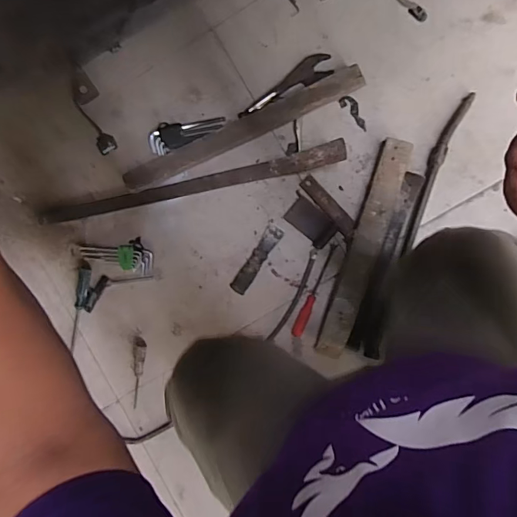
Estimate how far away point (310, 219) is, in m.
0.894
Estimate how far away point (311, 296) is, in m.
0.881
